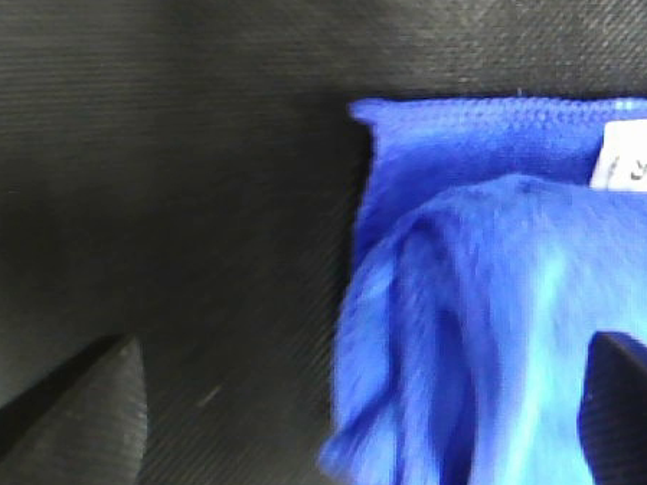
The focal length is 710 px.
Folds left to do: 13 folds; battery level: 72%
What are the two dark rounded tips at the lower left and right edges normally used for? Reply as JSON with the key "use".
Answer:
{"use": "gripping and picking up objects"}
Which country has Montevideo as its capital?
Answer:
Uruguay
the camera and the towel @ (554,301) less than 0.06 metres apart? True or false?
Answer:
False.
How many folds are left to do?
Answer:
13 folds
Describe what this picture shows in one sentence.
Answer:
A folded or rumpled blue cloth with a white tag lies on a dark surface, with dark gripper tips at the lower left and right edges.
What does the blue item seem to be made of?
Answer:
It seems to be made of soft fabric.
